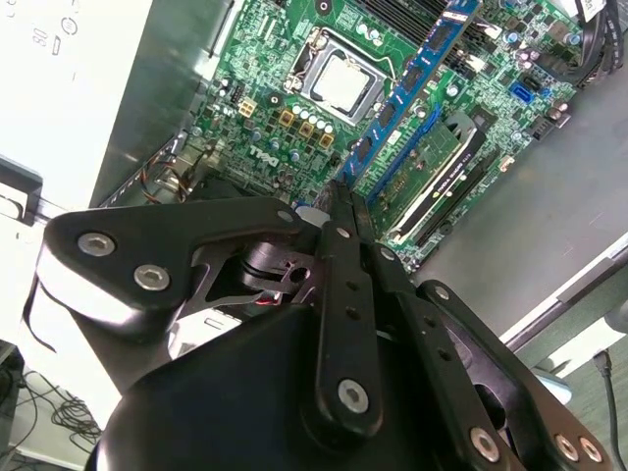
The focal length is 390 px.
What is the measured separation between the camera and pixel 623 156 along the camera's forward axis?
0.228 meters

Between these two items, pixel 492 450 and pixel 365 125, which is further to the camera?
pixel 365 125

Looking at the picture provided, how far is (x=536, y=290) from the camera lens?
221mm

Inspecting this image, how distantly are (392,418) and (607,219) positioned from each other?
0.204m

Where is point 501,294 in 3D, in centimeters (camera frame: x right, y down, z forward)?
(12.3, 4.0, 25.1)

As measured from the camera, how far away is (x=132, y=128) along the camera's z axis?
20.5 cm

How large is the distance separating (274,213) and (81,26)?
12.0 centimetres

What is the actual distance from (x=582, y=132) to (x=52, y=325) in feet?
1.046

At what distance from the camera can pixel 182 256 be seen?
0.081 metres

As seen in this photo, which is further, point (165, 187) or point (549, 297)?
point (165, 187)

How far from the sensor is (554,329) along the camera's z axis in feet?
0.683

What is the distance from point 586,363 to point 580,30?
1.281ft

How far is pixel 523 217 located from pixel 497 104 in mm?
90

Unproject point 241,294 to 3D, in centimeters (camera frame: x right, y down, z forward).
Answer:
(-2.0, 1.8, 11.1)

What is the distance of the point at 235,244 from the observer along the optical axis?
0.100 metres

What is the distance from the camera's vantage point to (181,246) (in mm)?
83

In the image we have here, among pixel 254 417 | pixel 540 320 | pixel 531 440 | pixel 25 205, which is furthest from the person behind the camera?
pixel 540 320

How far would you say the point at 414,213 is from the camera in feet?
0.895

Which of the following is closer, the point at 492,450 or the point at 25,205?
the point at 492,450

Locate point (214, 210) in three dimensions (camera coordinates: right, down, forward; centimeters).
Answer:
(-2.5, -0.6, 9.9)

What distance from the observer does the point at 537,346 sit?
21.5cm

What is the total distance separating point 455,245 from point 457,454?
299 millimetres

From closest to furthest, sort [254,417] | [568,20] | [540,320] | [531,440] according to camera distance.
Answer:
1. [254,417]
2. [531,440]
3. [540,320]
4. [568,20]
